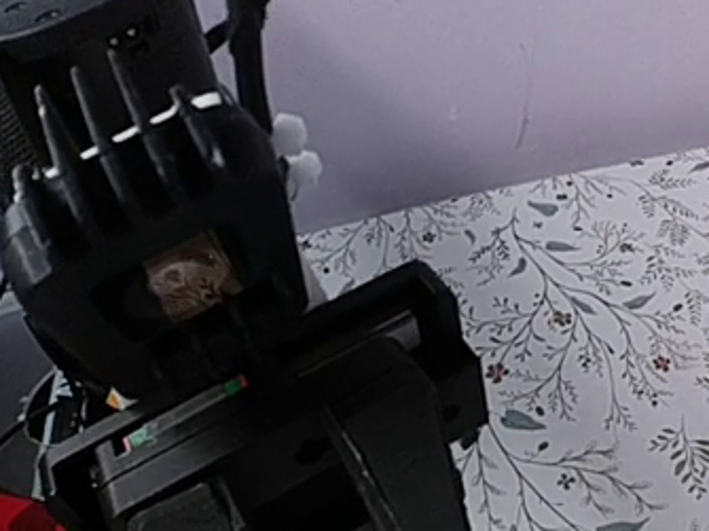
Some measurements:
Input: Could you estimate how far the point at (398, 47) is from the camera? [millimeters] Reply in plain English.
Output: The depth of the point at (398, 47) is 678 mm.
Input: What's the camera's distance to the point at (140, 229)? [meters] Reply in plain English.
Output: The z-distance from the camera to the point at (140, 229) is 0.077 m.
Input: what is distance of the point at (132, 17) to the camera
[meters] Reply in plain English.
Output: The z-distance from the camera to the point at (132, 17) is 0.160 m.
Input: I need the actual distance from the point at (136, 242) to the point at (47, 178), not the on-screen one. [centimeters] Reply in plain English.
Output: The point at (136, 242) and the point at (47, 178) are 1.3 cm apart.
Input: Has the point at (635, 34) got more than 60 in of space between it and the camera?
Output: Nope.
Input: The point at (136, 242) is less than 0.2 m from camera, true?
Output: Yep.
